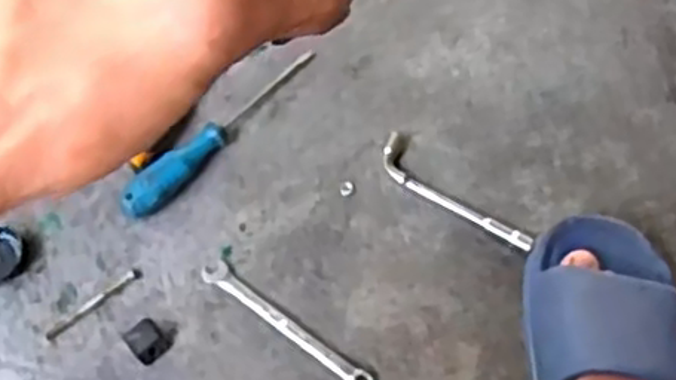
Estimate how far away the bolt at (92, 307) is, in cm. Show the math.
Edge pixels: (45, 338), (140, 269)
Actual span across the view ≈ 8.9 cm
Span in pixels = √((140 - 45)² + (338 - 269)²) = 117 px
Focal length ≈ 910 px
Depth = focal length × actual span / span in pixels = 910 × 8.9 / 117 = 69.2 cm
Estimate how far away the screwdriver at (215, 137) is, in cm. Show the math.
Edge pixels: (124, 212), (312, 51)
Actual span across the view ≈ 20.2 cm
Span in pixels = √((312 - 124)² + (212 - 51)²) = 248 px
Depth = focal length × actual span / span in pixels = 910 × 20.2 / 248 = 74.1 cm
